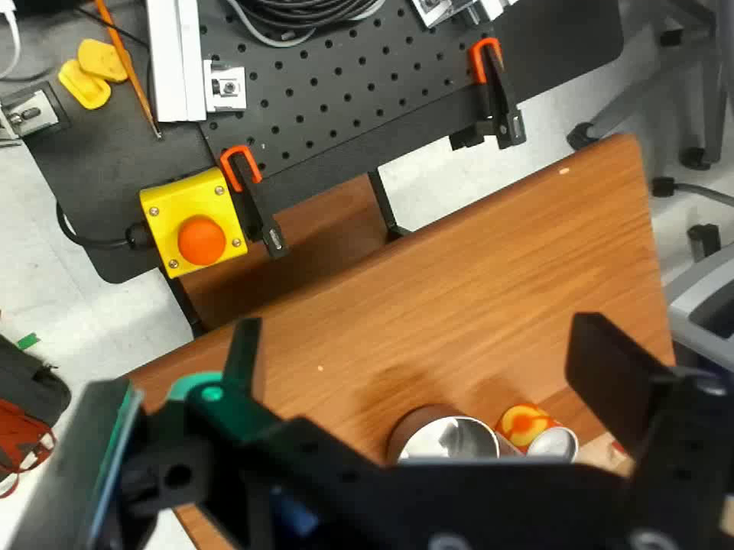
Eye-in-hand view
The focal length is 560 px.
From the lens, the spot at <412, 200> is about 1415mm away.
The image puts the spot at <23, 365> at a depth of 1094mm.
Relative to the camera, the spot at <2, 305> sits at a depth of 1102mm.
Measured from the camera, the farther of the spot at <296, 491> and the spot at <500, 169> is the spot at <500, 169>.
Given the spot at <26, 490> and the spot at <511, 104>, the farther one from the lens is the spot at <26, 490>.
